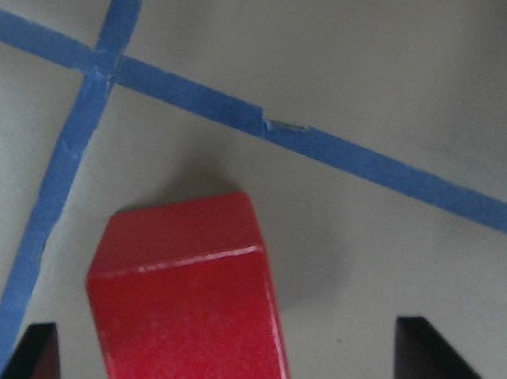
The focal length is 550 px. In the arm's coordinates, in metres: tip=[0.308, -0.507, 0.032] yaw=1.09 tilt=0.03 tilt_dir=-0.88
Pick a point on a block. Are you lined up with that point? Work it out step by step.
Block: pixel (189, 319)
Going straight down, the gripper lands at: (222, 332)
Error right in the picture ≈ -0.010 m
Error up in the picture ≈ 0.010 m
Picture right, in the arm's axes = (cos(yaw), sin(yaw)) = (cos(1.09), sin(1.09)) = (0.462, 0.887)
Picture up, in the arm's axes = (-sin(yaw), cos(yaw)) = (-0.887, 0.462)
Move = error right × picture right + error up × picture up = -0.010 × (0.462, 0.887) + 0.010 × (-0.887, 0.462) = (-0.013, -0.004) m
Target = tip + move = (0.308, -0.507) + (-0.013, -0.004) = (0.295, -0.511) m
Length of the move = √((-0.013)² + (-0.004)²) = 0.014 m
Lined up (within 0.02 m)? 0.014 < 0.02, so yes
